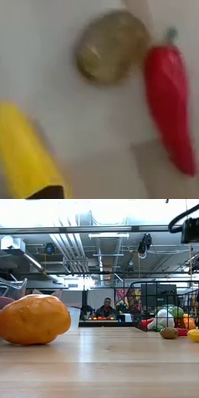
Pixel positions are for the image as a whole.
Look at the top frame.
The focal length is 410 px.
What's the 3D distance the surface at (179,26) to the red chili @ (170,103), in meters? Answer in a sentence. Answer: The actual distance between the surface at (179,26) and the red chili @ (170,103) is close to 0.039 m.
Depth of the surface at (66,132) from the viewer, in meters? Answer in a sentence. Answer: The distance from the camera to the surface at (66,132) is 0.165 m.
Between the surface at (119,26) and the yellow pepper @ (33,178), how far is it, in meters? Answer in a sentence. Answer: Taking depth into account, the yellow pepper @ (33,178) and the surface at (119,26) are 0.067 m apart.
